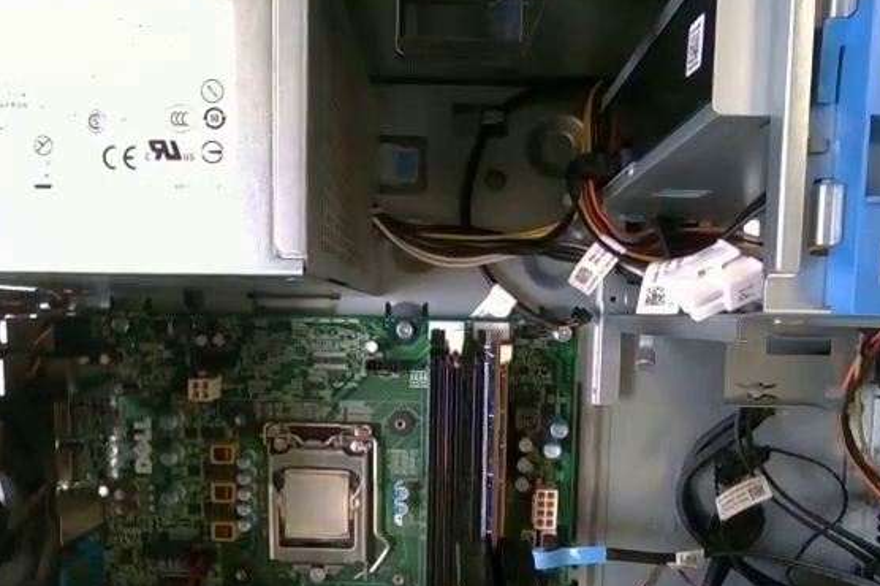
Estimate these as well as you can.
- What is the distance between the camera and the CPU socket? [m] Roughly is fine. Digits only.
= 0.29
- The CPU socket: how wide? [m] Roughly is fine. Digits only.
= 0.05
